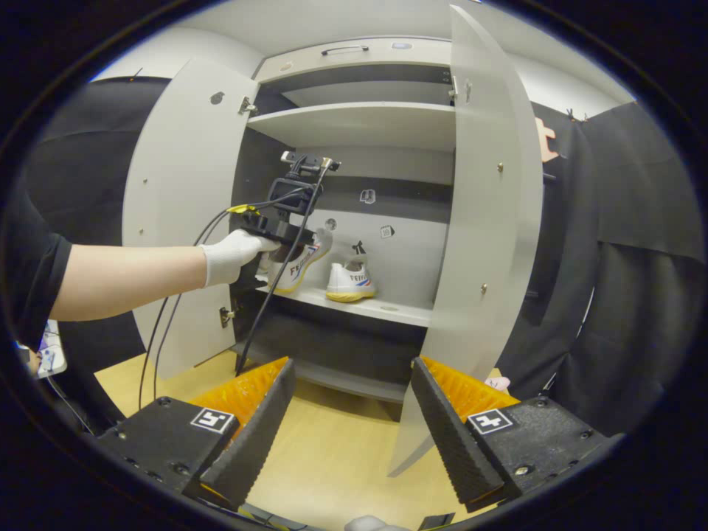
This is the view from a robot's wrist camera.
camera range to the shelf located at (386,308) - 39.3 centimetres
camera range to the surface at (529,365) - 68.5 centimetres
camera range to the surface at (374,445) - 34.6 centimetres
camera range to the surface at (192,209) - 33.8 centimetres
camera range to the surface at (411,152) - 51.4 centimetres
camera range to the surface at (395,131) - 42.4 centimetres
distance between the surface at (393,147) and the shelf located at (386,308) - 44.3 centimetres
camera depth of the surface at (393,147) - 52.3 centimetres
